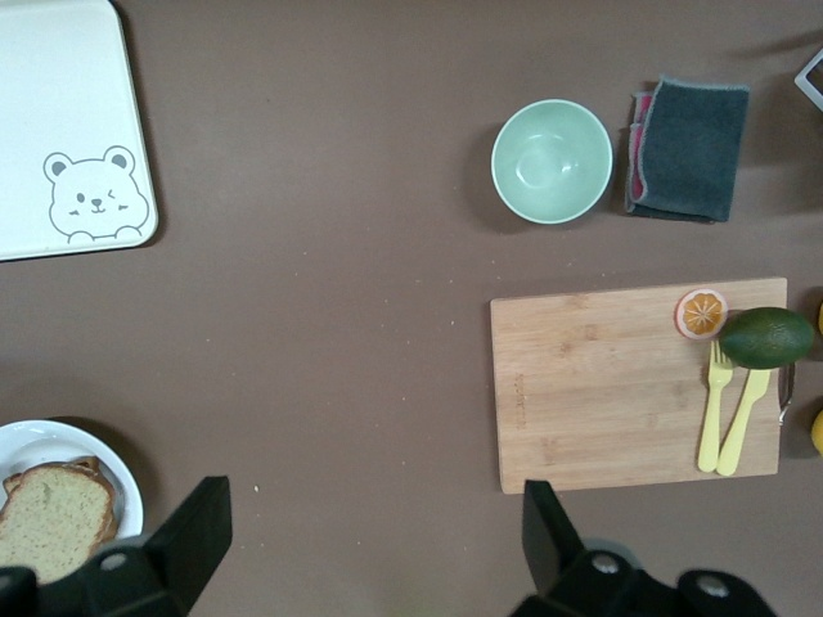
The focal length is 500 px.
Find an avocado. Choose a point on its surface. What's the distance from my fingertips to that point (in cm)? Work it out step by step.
Where the fingertips would meet: pixel (381, 491), depth ≈ 16.4 cm
Avocado: pixel (767, 337), depth ≈ 50.1 cm
Ahead = object depth − fingertip depth = 50.1 − 16.4 = 33.7 cm
Right of the fingertips ≈ 36.9 cm
Down from the fingertips ≈ -3.3 cm
Straight-line distance = √(ahead² + right² + down²) = √(33.7² + 36.9² + (-3.3)²) = 50.1 cm
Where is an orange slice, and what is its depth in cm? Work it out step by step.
Position in the image: (701, 314)
Edges: (675, 314), (727, 314)
Apparent span = 727 − 675 = 52 px
Physical span ≈ 5.7 cm
Distance = focal length × physical span ÷ apparent span = 500 × 5.7 ÷ 52 = 54.8 cm
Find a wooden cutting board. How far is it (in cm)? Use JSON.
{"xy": [601, 382], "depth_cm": 57.1}
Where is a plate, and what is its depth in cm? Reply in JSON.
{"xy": [30, 442], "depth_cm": 59.9}
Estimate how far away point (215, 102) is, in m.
0.539
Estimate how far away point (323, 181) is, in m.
0.552
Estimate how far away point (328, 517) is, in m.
0.625
